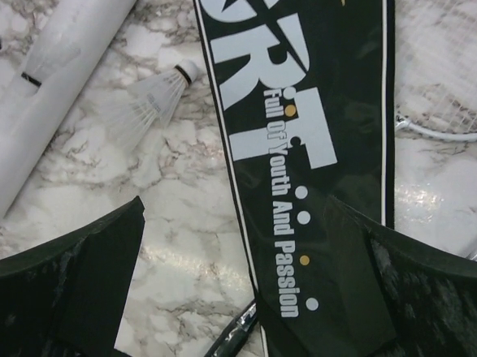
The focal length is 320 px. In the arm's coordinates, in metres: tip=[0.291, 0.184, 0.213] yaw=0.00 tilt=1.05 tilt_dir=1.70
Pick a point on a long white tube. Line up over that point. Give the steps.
Long white tube: at (75, 38)
Going straight down, the gripper lands at: (276, 212)
Error right in the image ~ -0.218 m
Error up in the image ~ 0.194 m
Image right, in the arm's axes = (cos(yaw), sin(yaw)) = (cos(0.00), sin(0.00)) = (1.000, 0.000)
Image up, in the arm's axes = (-sin(yaw), cos(yaw)) = (0.000, 1.000)
Move = error right * image right + error up * image up = -0.218 * (1.000, 0.000) + 0.194 * (0.000, 1.000) = (-0.218, 0.194) m
New position = tip + move = (0.291, 0.184) + (-0.218, 0.194) = (0.073, 0.378) m
Distance to move = sqrt((-0.218)**2 + 0.194**2) = 0.292 m
Lined up before moving (within 0.02 m)? 0.292 >= 0.02, so no
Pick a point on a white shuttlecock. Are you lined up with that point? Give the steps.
White shuttlecock: at (152, 99)
Going straight down, the gripper lands at: (276, 212)
Error right in the image ~ -0.131 m
Error up in the image ~ 0.122 m
Image right, in the arm's axes = (cos(yaw), sin(yaw)) = (cos(0.00), sin(0.00)) = (1.000, 0.000)
Image up, in the arm's axes = (-sin(yaw), cos(yaw)) = (0.000, 1.000)
Move = error right * image right + error up * image up = -0.131 * (1.000, 0.000) + 0.122 * (0.000, 1.000) = (-0.131, 0.122) m
New position = tip + move = (0.291, 0.184) + (-0.131, 0.122) = (0.160, 0.306) m
Distance to move = sqrt((-0.131)**2 + 0.122**2) = 0.179 m
Lined up (within 0.02 m)? 0.179 >= 0.02, so no
